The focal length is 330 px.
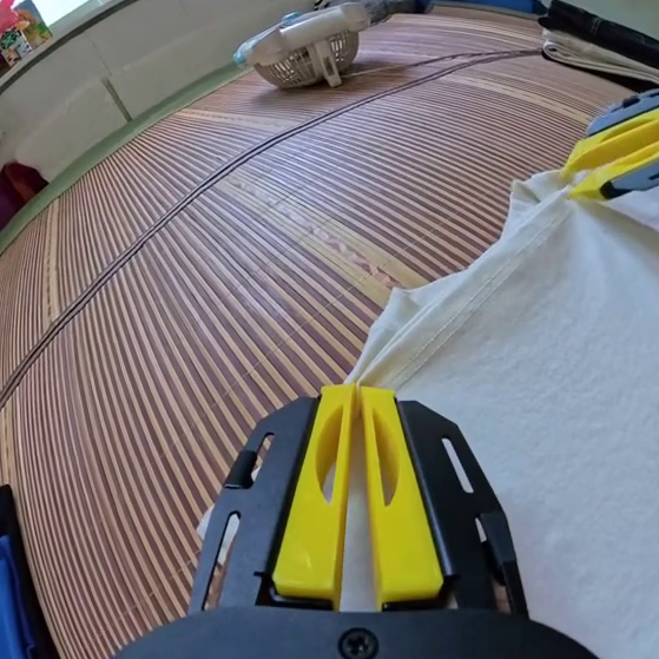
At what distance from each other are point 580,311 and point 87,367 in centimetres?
51.7

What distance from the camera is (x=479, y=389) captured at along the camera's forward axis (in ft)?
0.703

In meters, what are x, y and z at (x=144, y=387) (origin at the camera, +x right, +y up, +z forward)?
(-0.182, -0.050, 0.295)

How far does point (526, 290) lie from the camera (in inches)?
9.73

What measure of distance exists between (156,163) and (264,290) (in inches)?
23.32

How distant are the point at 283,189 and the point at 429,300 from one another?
258mm

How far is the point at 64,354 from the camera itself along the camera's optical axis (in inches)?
14.90

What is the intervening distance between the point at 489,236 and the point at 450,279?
77 mm

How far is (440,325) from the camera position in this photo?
24.3cm

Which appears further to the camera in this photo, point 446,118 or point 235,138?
point 235,138

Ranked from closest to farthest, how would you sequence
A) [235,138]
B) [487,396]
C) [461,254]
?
1. [487,396]
2. [461,254]
3. [235,138]

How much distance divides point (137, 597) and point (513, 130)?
698mm

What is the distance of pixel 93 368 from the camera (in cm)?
33.8

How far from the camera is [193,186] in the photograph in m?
0.503

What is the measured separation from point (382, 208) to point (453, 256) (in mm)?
100

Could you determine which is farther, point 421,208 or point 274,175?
point 274,175

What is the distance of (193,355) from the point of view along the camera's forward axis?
0.295 metres

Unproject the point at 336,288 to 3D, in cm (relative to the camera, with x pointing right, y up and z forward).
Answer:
(0.6, 3.6, 29.2)

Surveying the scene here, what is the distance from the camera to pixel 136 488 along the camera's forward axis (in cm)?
23.7

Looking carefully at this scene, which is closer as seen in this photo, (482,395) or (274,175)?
(482,395)

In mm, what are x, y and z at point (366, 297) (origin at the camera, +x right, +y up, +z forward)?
(30, 27, 278)

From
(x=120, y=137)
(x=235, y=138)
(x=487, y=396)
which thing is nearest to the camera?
(x=487, y=396)

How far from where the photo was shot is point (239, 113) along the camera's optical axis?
691mm
